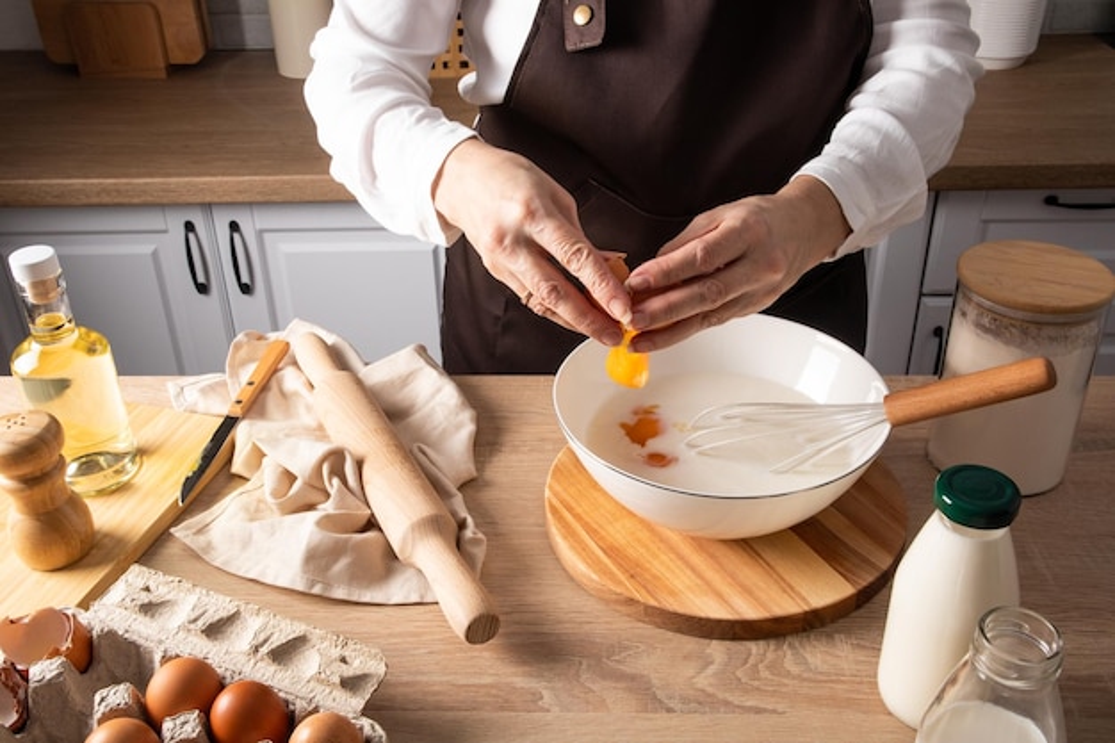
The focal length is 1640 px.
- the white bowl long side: 0.25 meters
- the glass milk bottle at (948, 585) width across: 0.08 meters
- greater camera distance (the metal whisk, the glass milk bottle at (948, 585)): The metal whisk
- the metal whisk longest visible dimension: 0.27 meters
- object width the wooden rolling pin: 0.04 meters
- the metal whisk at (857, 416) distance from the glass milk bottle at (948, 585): 0.21 meters
